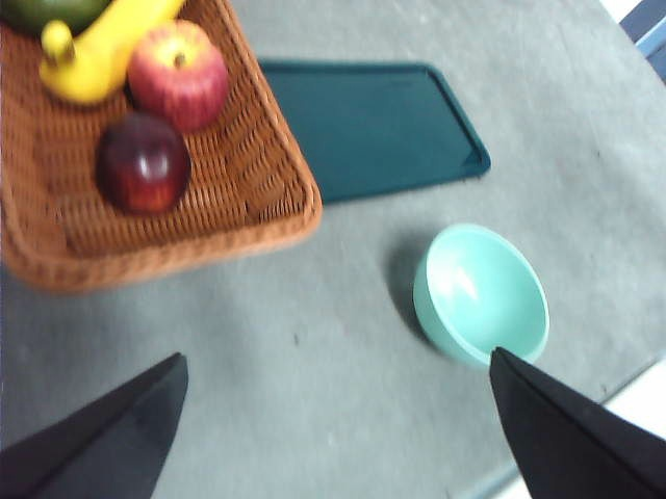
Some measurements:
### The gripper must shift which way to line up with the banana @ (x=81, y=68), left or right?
Confirmed: left.

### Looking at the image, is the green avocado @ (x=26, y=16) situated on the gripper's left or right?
I'd say left.

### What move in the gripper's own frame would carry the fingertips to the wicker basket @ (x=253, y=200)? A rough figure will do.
The gripper should go 3 in left, 1 in down and 10 in forward.

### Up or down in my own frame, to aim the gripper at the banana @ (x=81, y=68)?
For pointing at the banana @ (x=81, y=68), the required vertical shift in the gripper frame is up.

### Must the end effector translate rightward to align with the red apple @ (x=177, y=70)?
No

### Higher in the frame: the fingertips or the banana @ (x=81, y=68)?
In the frame, the banana @ (x=81, y=68) appears higher than the fingertips.

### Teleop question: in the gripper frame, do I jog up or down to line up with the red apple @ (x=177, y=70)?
In the gripper frame, the vertical direction toward the red apple @ (x=177, y=70) is up.

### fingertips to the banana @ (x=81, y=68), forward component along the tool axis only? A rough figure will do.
I'd say 8 in.

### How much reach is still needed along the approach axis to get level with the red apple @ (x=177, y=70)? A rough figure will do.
Approximately 10 in.

